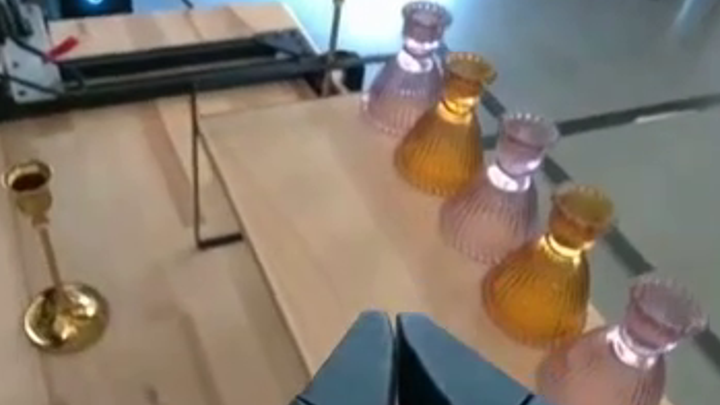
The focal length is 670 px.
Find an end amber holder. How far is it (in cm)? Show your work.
Pixel: (537, 282)
Endpoints: (507, 334), (612, 210)
Apparent size = √((612 − 507)² + (334 − 210)²) = 162 px
Real size ≈ 9.9 cm
Depth = focal length × real size ÷ apparent size = 670 × 9.9 ÷ 162 = 40.9 cm
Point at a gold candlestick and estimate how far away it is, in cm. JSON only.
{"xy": [64, 319], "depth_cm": 53.6}
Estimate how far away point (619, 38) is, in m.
2.79
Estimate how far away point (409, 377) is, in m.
0.09
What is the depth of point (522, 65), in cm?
254.1
